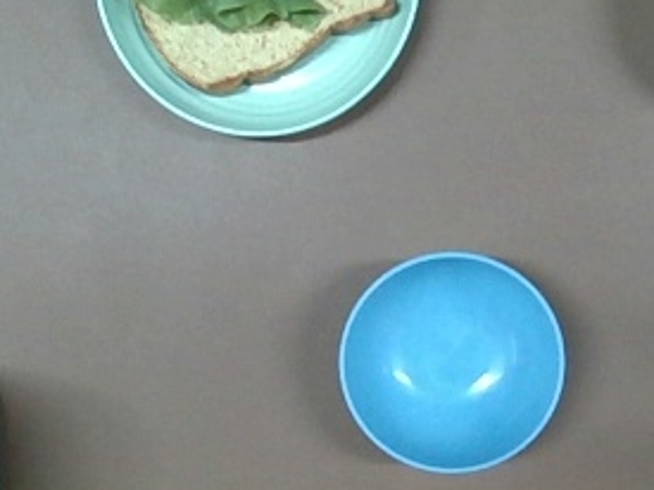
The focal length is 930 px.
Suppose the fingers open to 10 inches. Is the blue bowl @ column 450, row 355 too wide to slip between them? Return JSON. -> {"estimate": false}
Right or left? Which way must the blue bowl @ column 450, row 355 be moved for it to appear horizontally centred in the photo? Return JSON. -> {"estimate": "left"}
